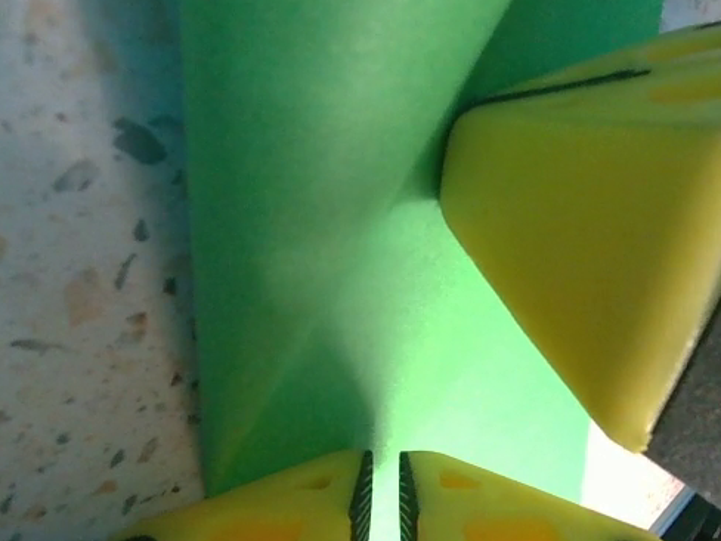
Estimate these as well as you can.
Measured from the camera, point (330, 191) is 0.065 metres away.
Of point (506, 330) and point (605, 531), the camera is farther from point (506, 330).
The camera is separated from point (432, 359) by 0.092 metres.
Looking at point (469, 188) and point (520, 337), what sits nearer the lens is point (469, 188).
